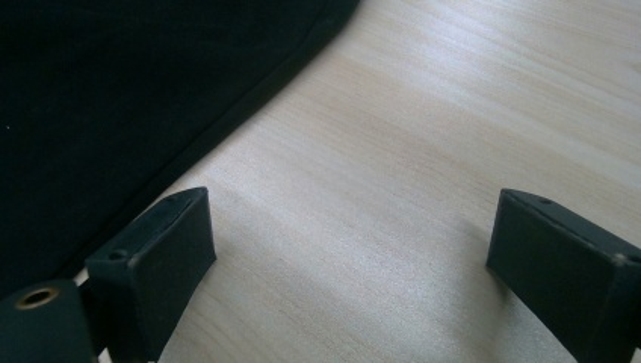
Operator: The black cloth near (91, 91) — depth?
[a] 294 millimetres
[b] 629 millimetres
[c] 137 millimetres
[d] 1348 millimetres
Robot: c
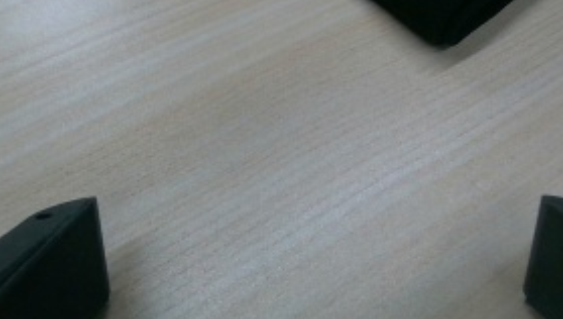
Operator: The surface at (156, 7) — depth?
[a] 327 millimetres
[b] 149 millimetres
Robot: b
